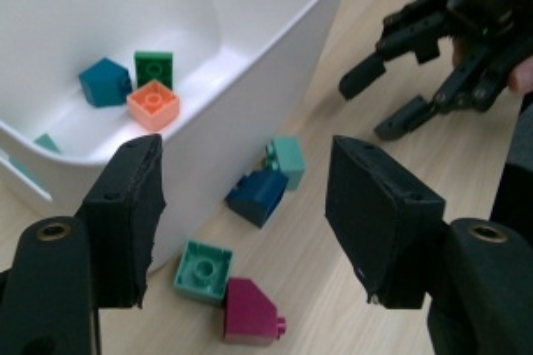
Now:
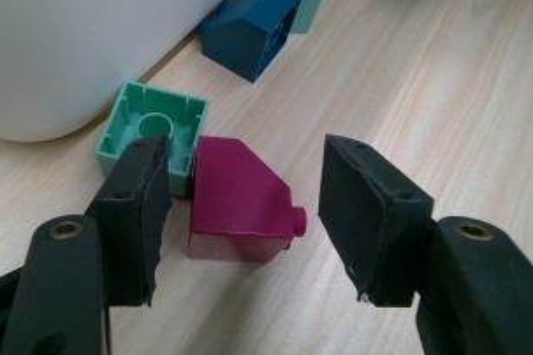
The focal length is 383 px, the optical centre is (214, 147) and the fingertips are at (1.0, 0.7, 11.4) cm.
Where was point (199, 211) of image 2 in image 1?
[229, 321]
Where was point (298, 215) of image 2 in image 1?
[281, 322]
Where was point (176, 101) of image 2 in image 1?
[216, 251]
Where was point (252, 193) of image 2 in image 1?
[256, 310]
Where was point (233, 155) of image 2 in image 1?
[247, 289]
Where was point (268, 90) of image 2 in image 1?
[270, 233]
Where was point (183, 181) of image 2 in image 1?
[220, 301]
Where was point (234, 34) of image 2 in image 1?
[249, 198]
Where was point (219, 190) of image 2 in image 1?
[239, 309]
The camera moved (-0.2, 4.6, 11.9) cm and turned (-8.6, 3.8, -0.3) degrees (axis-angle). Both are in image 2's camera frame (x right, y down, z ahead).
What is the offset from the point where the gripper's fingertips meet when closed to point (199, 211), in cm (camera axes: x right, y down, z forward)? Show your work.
Same point in image 1: (229, 321)
Lens distortion: small
Without the rotation = (229, 321) rotated by (8.6, -3.8, 0.3) degrees = (203, 256)
Disparity in y = 256 - 211 = 45 px
Pixels from centre = 256 - 147 = 109 px
Depth = (focal length * move down - pixels from centre * move ahead) / disparity = (383 * 4.6 - 109 * 11.9) / 45 = (1761.8 - 1297.1) / 45 = 464.7 / 45 = 10.3 cm
Right of the camera = (x - centre x) * depth / focal length = (199 - 214) * 10.3 / 383 = -0.4 cm
Down from the camera = (y - centre y) * depth / focal length = (211 - 147) * 10.3 / 383 = 1.7 cm
From the fingertips = (right, down, depth) - fingertips = (-0.4, 1.7, 10.3) - (1.0, 0.7, 11.4) = (-1.4, 1.0, -1.1) cm
Between the fingers? yes
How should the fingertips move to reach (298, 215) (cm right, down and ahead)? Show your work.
Same point in image 1: (281, 322)
Lens distortion: small
Without the rotation = (281, 322) rotated by (8.6, -3.8, 0.3) degrees = (251, 256)
Disparity in x = 251 - 298 = -47 px
Pixels from centre = 251 - 214 = 37 px
Depth = (focal length * move right - pixels from centre * move ahead) / disparity = (383 * (-0.2) - 37 * 11.9) / (-47) = (-76.6 - 440.3) / (-47) = -516.9 / (-47) = 11.0 cm
Right of the camera = (x - centre x) * depth / focal length = (298 - 214) * 11.0 / 383 = 2.4 cm
Down from the camera = (y - centre y) * depth / focal length = (215 - 147) * 11.0 / 383 = 2.0 cm
From the fingertips = (right, down, depth) - fingertips = (2.4, 2.0, 11.0) - (1.0, 0.7, 11.4) = (1.4, 1.3, -0.4) cm
Between the fingers? maybe
